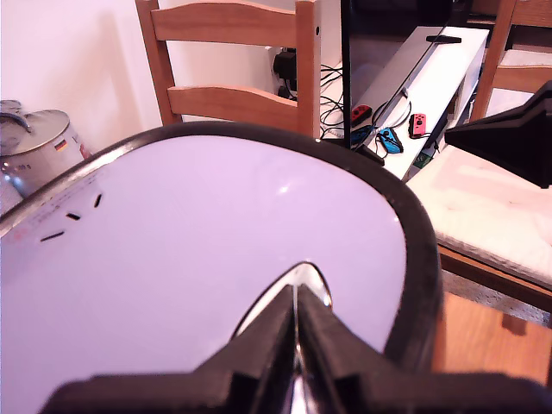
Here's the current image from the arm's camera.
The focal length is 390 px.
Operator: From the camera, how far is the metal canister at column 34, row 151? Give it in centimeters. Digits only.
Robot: 42.5
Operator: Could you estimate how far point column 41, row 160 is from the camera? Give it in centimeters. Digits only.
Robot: 43.2
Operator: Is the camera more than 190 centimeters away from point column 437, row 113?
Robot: nope
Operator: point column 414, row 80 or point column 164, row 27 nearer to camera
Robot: point column 164, row 27
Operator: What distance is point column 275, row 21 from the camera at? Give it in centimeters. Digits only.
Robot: 52.2
